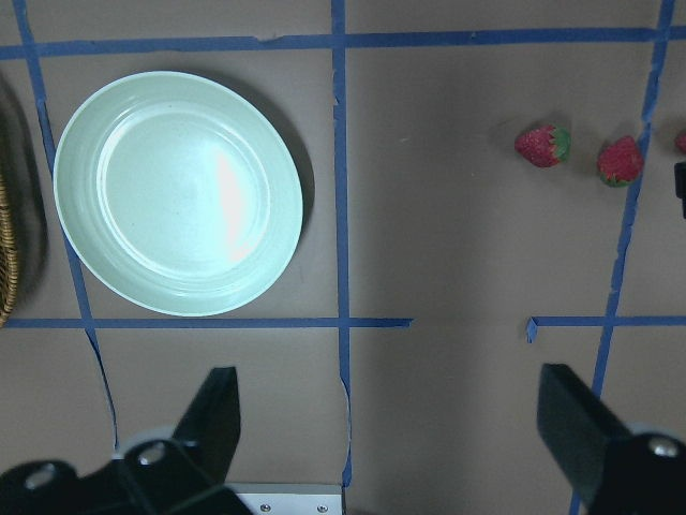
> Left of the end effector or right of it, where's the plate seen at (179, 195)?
left
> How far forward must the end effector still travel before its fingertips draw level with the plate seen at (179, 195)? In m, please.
0.265
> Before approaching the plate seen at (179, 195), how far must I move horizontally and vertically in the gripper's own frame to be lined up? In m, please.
left by 0.160; up by 0.034
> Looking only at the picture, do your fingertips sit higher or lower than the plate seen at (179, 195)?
lower
